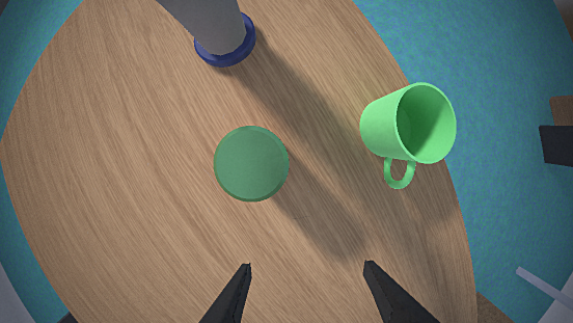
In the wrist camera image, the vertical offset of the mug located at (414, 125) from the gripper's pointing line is 3.9 inches up.
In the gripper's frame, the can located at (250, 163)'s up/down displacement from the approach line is 2.1 inches up.
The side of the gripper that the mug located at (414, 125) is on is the right.
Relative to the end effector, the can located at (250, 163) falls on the left.
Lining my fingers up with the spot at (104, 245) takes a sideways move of 14.8 inches left.
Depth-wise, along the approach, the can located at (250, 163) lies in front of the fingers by 2.9 inches.
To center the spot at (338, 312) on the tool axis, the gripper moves 3.0 inches right and 8.9 inches down.
